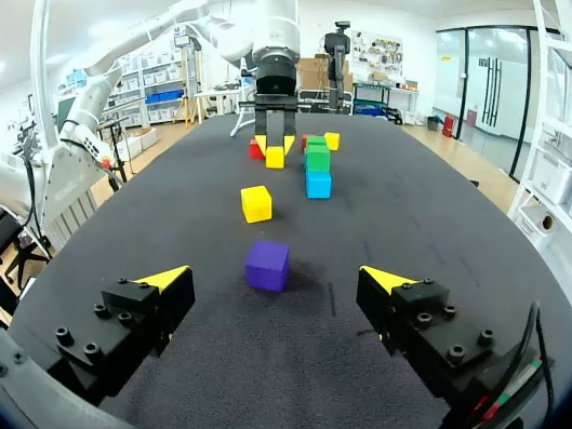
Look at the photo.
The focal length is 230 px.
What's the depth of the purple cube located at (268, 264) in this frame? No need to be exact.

I'd say 7 inches.

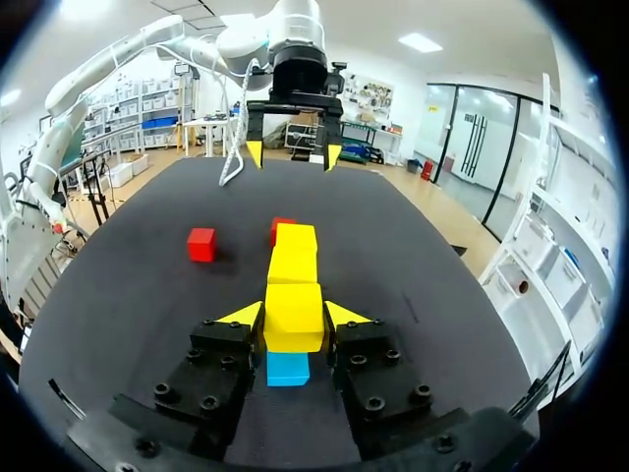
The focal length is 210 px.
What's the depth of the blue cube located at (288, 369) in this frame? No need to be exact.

I'd say 5 inches.

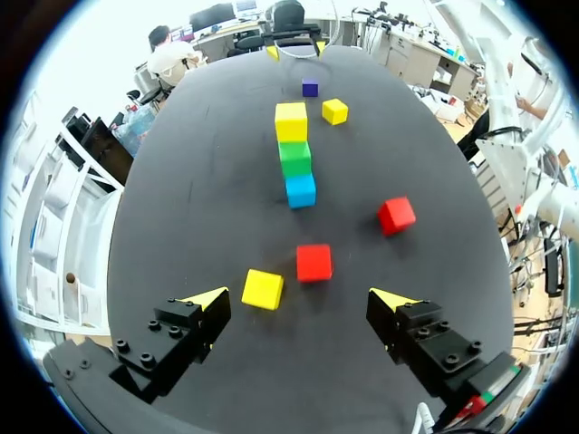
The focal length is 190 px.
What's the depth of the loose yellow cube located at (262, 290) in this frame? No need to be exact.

I'd say 6 inches.

